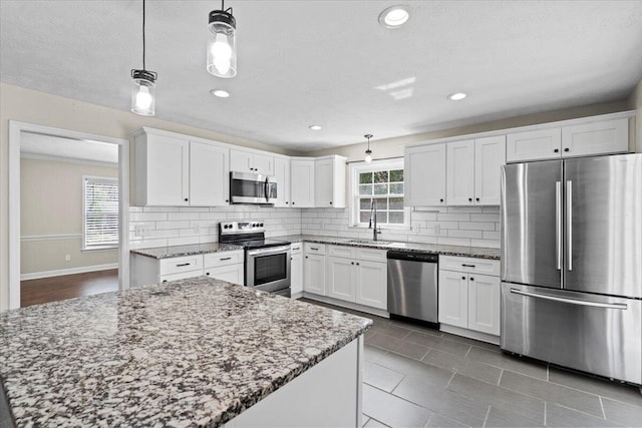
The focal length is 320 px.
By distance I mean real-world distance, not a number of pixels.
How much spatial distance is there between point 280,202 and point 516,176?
122 inches

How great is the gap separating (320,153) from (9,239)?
156 inches

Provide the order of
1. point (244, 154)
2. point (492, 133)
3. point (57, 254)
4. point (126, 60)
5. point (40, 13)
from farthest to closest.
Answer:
point (57, 254)
point (244, 154)
point (492, 133)
point (126, 60)
point (40, 13)

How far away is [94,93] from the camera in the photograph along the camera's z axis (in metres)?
2.87

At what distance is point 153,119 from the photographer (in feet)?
12.0

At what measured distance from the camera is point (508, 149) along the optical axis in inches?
128

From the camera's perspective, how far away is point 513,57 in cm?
219

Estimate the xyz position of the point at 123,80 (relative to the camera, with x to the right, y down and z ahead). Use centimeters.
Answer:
(-161, -109, 258)

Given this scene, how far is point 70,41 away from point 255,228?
3080 mm

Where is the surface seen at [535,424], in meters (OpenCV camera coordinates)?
(1.33, 1.31, 1.97)

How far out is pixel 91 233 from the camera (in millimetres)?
7082

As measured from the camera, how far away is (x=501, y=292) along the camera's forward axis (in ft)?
9.67

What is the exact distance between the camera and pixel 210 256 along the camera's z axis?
3512 mm

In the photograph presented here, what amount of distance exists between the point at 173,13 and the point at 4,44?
1.27 meters

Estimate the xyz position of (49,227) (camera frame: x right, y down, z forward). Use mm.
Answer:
(-5568, 268, 6473)

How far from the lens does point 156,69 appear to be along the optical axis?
7.82 feet

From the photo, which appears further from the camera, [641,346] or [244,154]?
[244,154]

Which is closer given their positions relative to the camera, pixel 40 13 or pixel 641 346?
pixel 40 13

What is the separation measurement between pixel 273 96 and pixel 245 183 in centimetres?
153

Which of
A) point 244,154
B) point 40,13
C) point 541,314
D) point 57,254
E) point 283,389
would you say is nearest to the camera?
point 283,389

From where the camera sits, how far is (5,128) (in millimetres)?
2689

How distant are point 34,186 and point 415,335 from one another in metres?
7.46

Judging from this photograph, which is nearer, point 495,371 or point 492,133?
point 495,371
